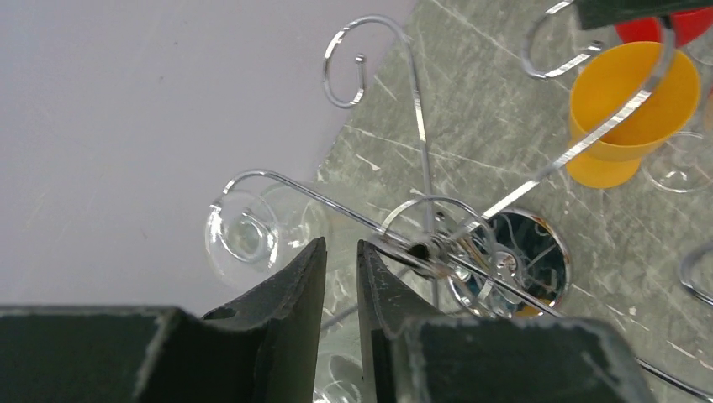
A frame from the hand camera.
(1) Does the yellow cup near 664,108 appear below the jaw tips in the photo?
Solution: No
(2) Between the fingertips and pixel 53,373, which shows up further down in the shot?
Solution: Pixel 53,373
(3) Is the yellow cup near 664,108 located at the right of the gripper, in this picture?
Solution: Yes
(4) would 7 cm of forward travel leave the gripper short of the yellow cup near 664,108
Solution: Yes
